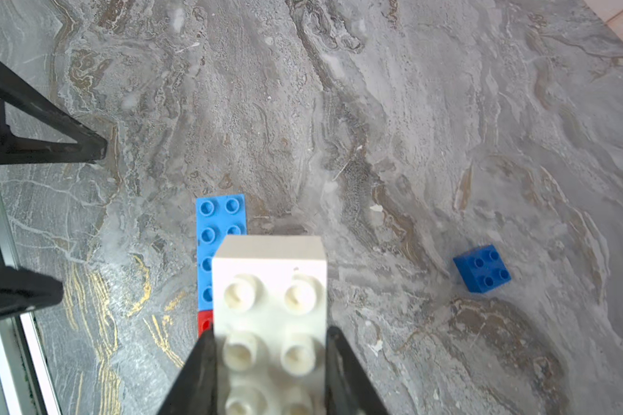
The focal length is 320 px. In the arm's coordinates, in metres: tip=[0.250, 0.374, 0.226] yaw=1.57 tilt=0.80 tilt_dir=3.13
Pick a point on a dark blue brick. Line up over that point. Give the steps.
Dark blue brick: pixel (484, 274)
Spot straight below the gripper: (274, 348)
Offset right in the image ≈ 0.194 m
Offset up in the image ≈ 0.029 m
Image right, in the arm's axes = (cos(yaw), sin(yaw)) = (cos(1.57), sin(1.57)) = (0.001, 1.000)
Image up, in the arm's axes = (-sin(yaw), cos(yaw)) = (-1.000, 0.001)
Move = offset right × image right + offset up × image up = 0.194 × (0.001, 1.000) + 0.029 × (-1.000, 0.001) = (-0.029, 0.194) m
Target = tip + move = (0.250, 0.374) + (-0.029, 0.194) = (0.221, 0.568) m
Distance to move = √((-0.029)² + 0.194²) = 0.196 m
Lined up before moving (within 0.02 m)? 0.196 ≥ 0.02, so no
